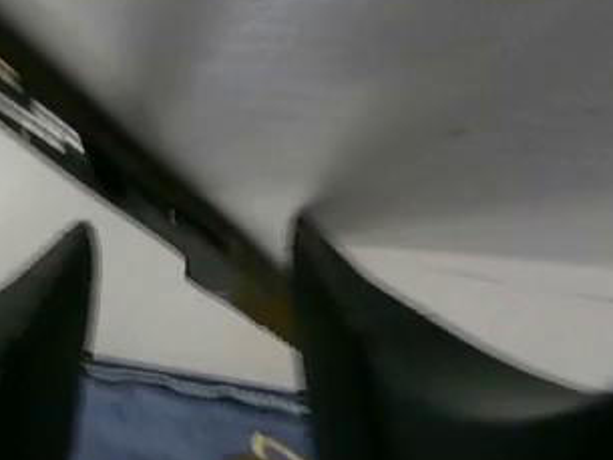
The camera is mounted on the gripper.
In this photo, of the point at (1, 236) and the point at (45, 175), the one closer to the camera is the point at (45, 175).
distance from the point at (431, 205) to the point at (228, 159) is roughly 3.5 centimetres
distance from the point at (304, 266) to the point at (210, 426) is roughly 17.1 centimetres
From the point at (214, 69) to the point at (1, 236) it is 10.0 centimetres.
